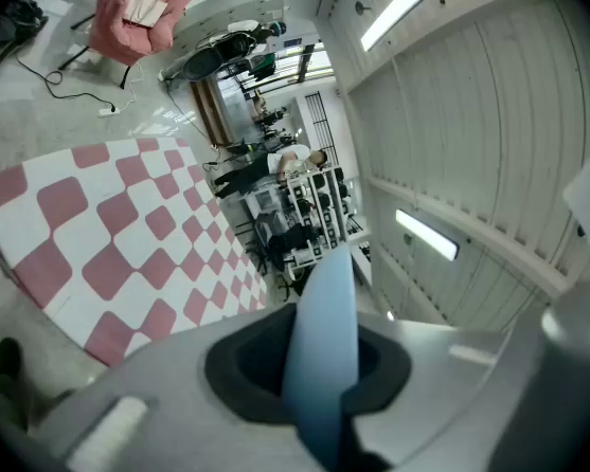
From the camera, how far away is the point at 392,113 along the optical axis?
1832 mm

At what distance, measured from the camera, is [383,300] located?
4.358 meters

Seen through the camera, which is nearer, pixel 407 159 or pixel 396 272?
pixel 407 159

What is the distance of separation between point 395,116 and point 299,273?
3412 mm

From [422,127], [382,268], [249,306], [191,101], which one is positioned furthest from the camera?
[382,268]

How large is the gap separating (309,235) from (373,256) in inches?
94.12

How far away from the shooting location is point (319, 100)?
16.476ft

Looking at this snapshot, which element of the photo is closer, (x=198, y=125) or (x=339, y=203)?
(x=198, y=125)

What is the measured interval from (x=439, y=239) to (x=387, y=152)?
183.8 centimetres

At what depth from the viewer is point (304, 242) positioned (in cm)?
294.6

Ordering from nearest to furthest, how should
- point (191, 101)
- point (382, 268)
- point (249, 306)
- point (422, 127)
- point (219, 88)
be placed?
point (249, 306)
point (422, 127)
point (191, 101)
point (219, 88)
point (382, 268)

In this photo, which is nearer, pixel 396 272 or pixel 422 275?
pixel 422 275

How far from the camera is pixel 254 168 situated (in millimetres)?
2045

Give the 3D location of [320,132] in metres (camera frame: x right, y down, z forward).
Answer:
(1.019, -4.164, 5.674)

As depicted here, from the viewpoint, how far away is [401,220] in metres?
2.200

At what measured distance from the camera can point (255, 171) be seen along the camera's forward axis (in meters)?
2.059

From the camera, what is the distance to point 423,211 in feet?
6.864

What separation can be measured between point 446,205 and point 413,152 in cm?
89.7

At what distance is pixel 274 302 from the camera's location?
2900mm

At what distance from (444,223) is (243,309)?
2577mm

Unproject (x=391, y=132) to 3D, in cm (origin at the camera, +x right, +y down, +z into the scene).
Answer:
(158.9, -168.9, 208.8)

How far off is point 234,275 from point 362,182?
3.682m

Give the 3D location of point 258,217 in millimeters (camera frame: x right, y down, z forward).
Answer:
(-502, -257, 2192)
